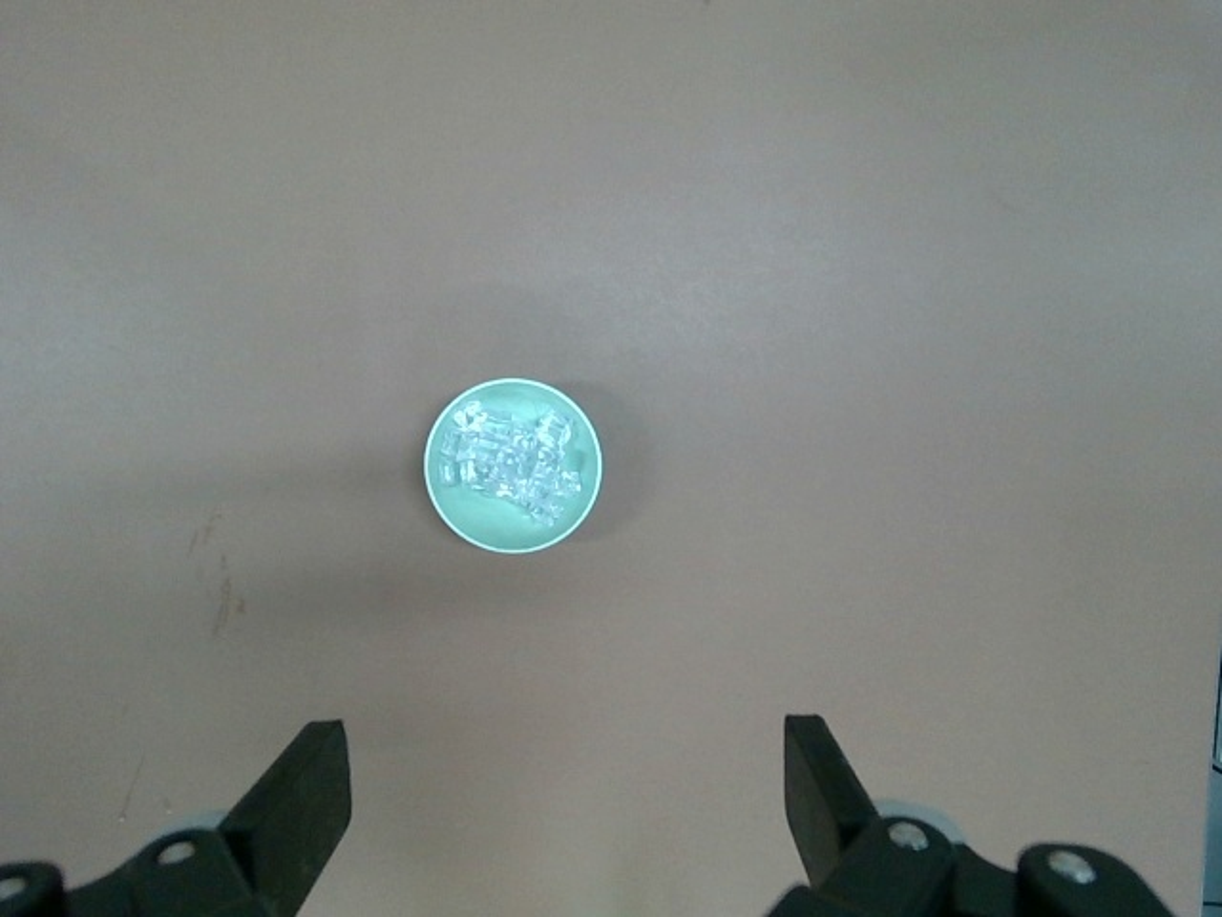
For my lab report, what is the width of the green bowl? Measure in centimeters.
13.6 centimeters
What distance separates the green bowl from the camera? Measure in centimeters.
Close to 59.2 centimeters.
